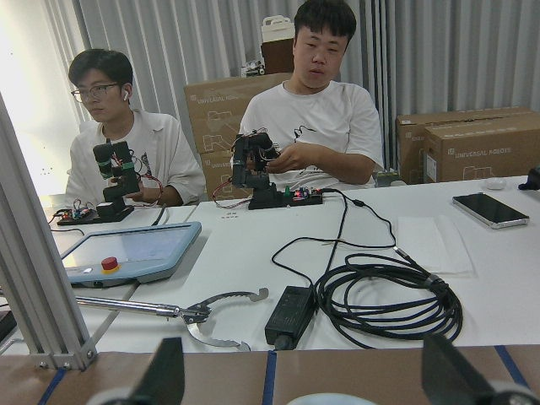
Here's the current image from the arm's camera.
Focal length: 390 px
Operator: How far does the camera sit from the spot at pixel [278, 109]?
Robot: Around 1428 mm.
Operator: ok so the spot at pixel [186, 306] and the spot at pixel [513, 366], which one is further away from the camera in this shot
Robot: The more distant is the spot at pixel [186, 306].
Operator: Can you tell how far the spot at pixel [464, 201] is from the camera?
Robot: Depth: 893 mm.
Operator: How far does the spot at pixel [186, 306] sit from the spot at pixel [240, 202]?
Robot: roughly 452 mm
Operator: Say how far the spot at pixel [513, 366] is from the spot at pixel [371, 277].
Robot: 301 mm
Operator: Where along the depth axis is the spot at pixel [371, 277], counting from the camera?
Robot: Roughly 671 mm.
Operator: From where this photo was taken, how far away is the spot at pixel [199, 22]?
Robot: It's roughly 2996 mm from the lens.
